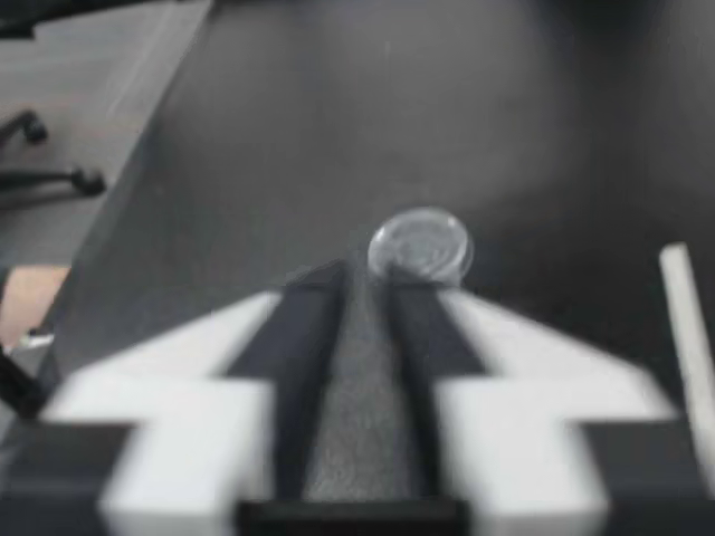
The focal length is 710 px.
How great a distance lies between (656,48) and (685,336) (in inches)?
8.83

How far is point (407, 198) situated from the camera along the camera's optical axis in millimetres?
390

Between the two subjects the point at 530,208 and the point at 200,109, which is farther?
the point at 200,109

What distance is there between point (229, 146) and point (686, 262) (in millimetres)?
292

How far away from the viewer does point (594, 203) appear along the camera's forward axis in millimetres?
350

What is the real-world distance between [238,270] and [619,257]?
19.1 cm

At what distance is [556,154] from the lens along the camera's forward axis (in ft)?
1.260

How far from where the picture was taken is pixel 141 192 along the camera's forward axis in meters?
0.461

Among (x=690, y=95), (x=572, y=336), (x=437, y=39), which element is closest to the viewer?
(x=572, y=336)

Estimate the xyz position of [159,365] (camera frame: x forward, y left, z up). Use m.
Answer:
(0.075, 0.021, -0.009)

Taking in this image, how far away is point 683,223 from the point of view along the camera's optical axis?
1.073ft

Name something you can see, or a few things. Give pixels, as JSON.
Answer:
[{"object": "cup", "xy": [421, 247]}]

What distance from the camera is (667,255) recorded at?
31.7 cm

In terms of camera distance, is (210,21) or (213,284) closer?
(213,284)

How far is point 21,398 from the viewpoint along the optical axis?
1.165 feet

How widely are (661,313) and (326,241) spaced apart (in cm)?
16.9

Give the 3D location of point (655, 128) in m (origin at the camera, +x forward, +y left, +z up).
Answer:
(0.380, -0.161, 0.080)

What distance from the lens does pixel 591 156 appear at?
0.376 m
